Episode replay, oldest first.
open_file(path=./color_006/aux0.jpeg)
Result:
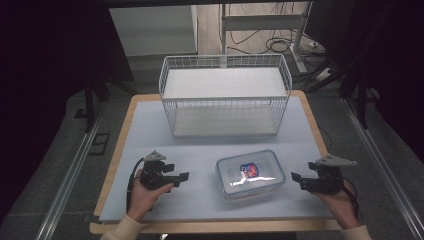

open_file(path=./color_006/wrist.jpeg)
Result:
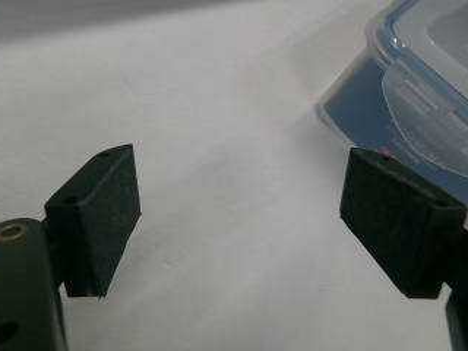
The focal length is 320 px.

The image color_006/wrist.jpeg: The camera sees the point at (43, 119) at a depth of 0.147m.
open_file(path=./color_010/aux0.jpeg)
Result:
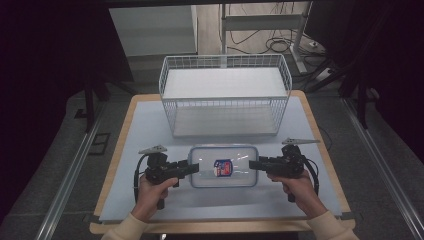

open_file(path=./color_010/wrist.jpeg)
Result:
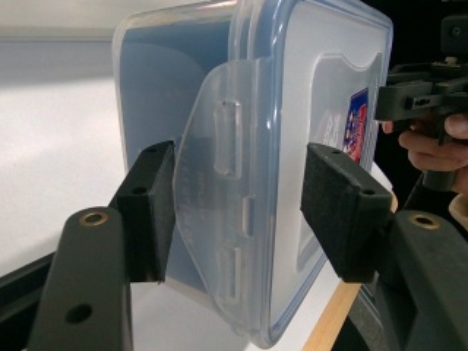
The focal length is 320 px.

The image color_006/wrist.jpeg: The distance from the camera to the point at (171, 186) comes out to 0.157m.
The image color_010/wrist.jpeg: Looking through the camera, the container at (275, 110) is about 0.099m away.
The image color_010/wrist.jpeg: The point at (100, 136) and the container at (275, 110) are 0.167m apart.
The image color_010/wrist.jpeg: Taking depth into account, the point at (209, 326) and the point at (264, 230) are 0.118m apart.
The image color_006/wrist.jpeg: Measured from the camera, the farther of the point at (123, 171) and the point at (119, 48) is the point at (119, 48).
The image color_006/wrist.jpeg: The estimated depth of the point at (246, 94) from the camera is 0.205m.
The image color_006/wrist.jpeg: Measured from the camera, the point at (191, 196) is 0.158m away.
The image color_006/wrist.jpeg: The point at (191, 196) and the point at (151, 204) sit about 0.020m from each other.
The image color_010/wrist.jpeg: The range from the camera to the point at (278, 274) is 0.141m.
